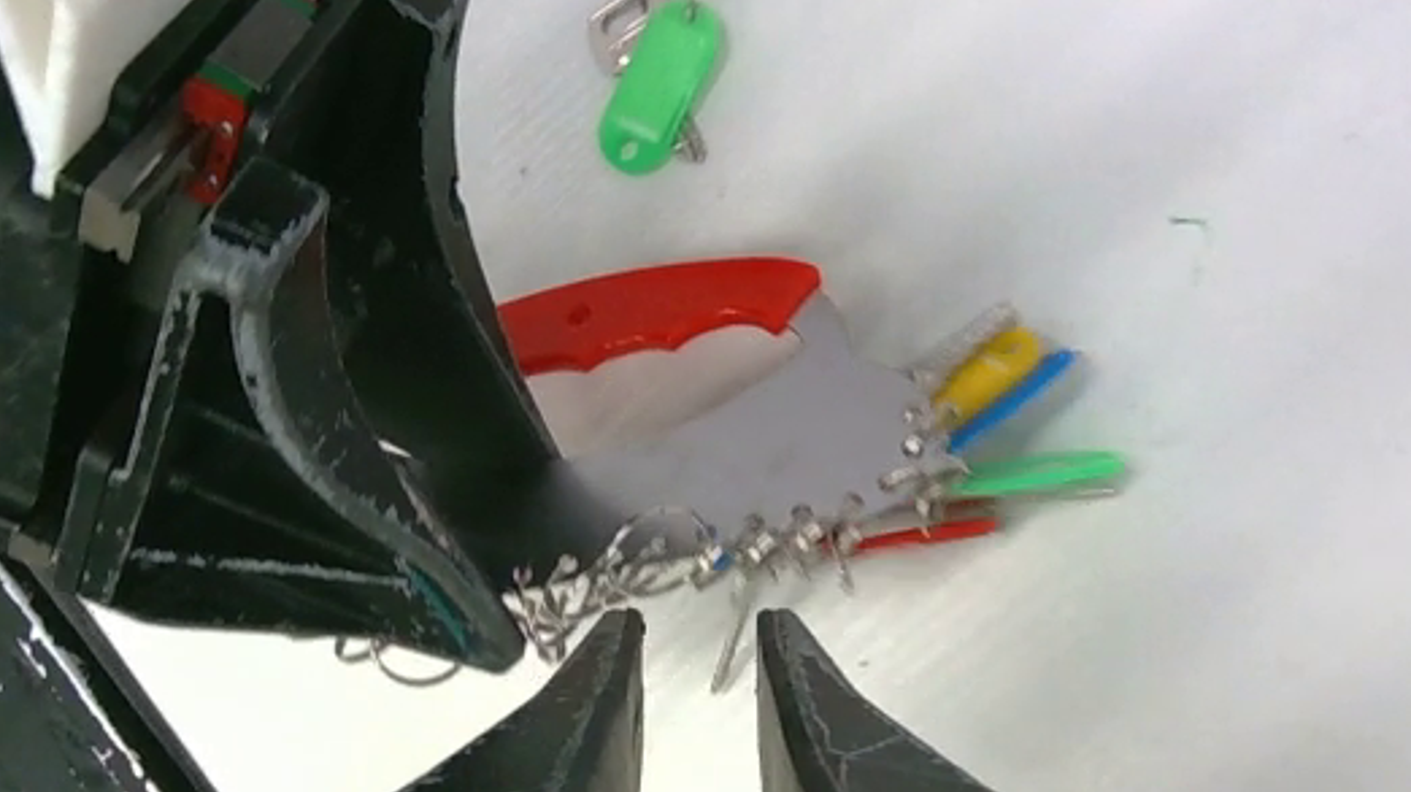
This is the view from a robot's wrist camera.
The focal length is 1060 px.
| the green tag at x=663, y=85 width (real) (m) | 0.022 |
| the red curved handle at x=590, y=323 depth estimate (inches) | 10.1 |
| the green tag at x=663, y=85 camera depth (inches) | 11.2 |
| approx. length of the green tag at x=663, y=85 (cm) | 4.8 |
